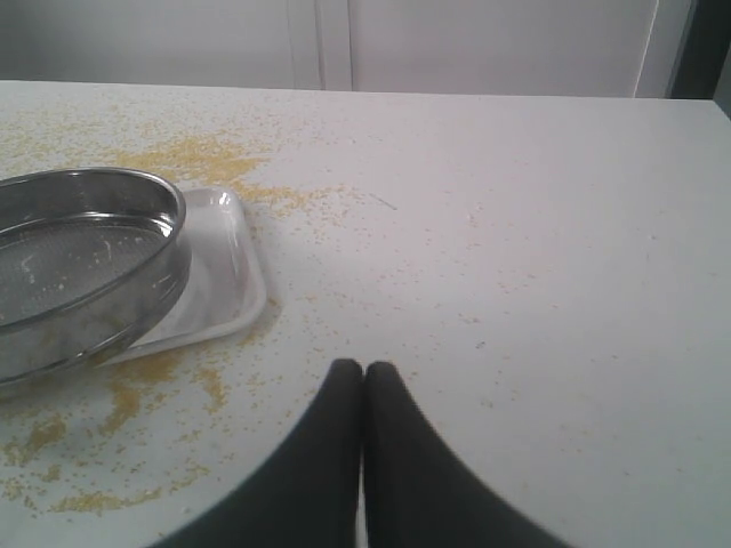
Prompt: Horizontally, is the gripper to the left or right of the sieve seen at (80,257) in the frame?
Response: right

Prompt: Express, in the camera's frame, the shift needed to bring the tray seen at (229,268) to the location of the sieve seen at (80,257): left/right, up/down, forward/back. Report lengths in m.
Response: 0.114 left, 0.008 up, 0.009 forward

